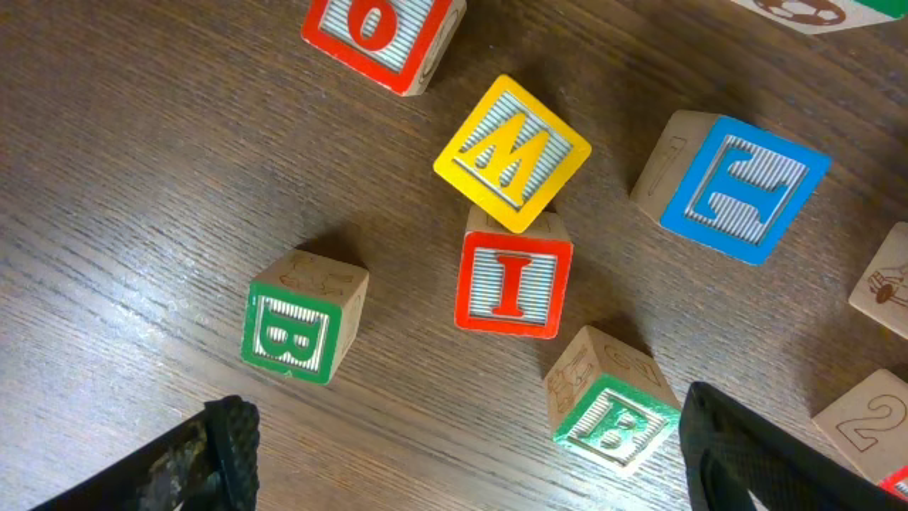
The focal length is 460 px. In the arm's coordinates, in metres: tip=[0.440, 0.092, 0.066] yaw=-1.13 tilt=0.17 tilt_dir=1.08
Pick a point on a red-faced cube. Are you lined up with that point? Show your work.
Red-faced cube: at (515, 264)
Going straight down, the gripper lands at: (466, 327)
Gap right in the image ~ 0.013 m
Gap up in the image ~ 0.020 m
Image right, in the arm's axes = (cos(yaw), sin(yaw)) = (cos(-1.13), sin(-1.13)) = (0.427, -0.904)
Image up, in the arm's axes = (-sin(yaw), cos(yaw)) = (0.904, 0.427)
Move = gap right * image right + gap up * image up = 0.013 * (0.427, -0.904) + 0.020 * (0.904, 0.427) = (0.024, -0.003) m
Goal = tip + move = (0.440, 0.092) + (0.024, -0.003) = (0.464, 0.089) m
Distance to move = sqrt(0.024**2 + (-0.003)**2) = 0.024 m
Lined up (within 0.02 m)? 0.024 >= 0.02, so no
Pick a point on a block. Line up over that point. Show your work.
Block: at (729, 179)
Going straight down, the gripper lands at: (466, 327)
Gap right in the image ~ 0.066 m
Gap up in the image ~ 0.045 m
Image right, in the arm's axes = (cos(yaw), sin(yaw)) = (cos(-1.13), sin(-1.13)) = (0.427, -0.904)
Image up, in the arm's axes = (-sin(yaw), cos(yaw)) = (0.904, 0.427)
Move = gap right * image right + gap up * image up = 0.066 * (0.427, -0.904) + 0.045 * (0.904, 0.427) = (0.069, -0.040) m
Goal = tip + move = (0.440, 0.092) + (0.069, -0.040) = (0.509, 0.052) m
Distance to move = sqrt(0.069**2 + (-0.040)**2) = 0.080 m
Lined up before moving (within 0.02 m)? 0.080 >= 0.02, so no
